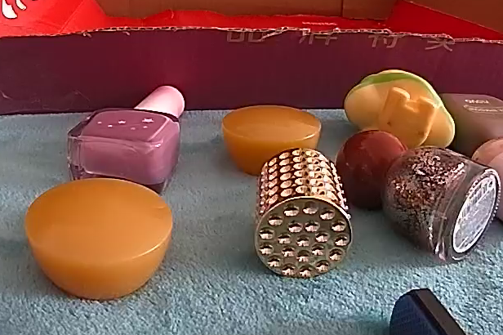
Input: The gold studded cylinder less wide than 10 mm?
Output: No
